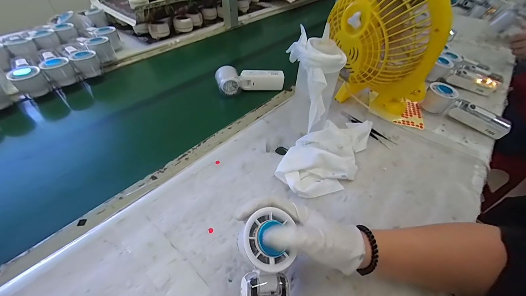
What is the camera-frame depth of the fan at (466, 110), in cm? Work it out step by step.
Opposite edges: (426, 93), (510, 129)
Physical size parallel to the image plane ~ 19.9 cm
Size in the image = sqrt((510 - 426)**2 + (129 - 93)**2) = 91 px
Focal length ~ 220 px
Distance = focal length * physical size / size in the image = 220 * 19.9 / 91 = 48.1 cm
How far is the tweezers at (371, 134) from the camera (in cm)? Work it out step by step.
Opposite edges: (341, 111), (395, 144)
Physical size parallel to the image plane ~ 13.2 cm
Size in the image = sqrt((395 - 341)**2 + (144 - 111)**2) = 63 px
Distance = focal length * physical size / size in the image = 220 * 13.2 / 63 = 46.1 cm
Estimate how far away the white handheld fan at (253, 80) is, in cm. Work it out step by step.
Opposite edges: (215, 79), (284, 79)
Physical size parallel to the image plane ~ 17.4 cm
Size in the image = 284 - 215 = 69 px
Distance = focal length * physical size / size in the image = 220 * 17.4 / 69 = 55.5 cm
